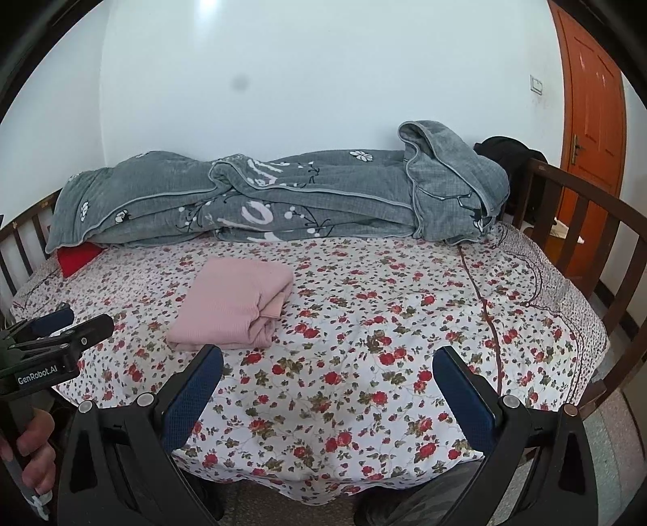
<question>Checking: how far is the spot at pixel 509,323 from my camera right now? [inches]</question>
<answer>About 15.1 inches.</answer>
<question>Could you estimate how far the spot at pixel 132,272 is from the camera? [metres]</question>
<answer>Roughly 0.598 metres.</answer>
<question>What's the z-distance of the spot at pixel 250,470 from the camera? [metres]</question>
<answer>It's about 0.247 metres away.</answer>
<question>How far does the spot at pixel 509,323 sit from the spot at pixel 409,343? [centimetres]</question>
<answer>Estimated: 22.5 centimetres.</answer>
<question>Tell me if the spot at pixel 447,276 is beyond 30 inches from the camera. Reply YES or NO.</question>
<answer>NO</answer>
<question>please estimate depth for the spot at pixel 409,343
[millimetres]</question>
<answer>It's 365 millimetres away.</answer>
